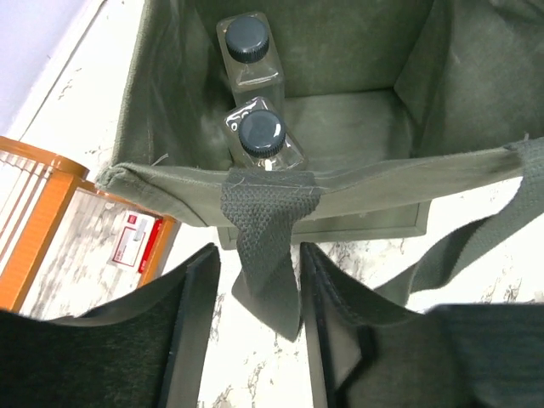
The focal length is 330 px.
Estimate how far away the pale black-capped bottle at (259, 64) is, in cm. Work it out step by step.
True size ≈ 4.7 cm
Edges: (227, 73), (279, 59)
Size in pixels = √((279 - 227)² + (73 - 59)²) = 54 px
Depth = focal length × true size / size in pixels = 330 × 4.7 / 54 = 28.7 cm
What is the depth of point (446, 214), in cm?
41.1
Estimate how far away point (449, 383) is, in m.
0.03
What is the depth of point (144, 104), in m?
0.15
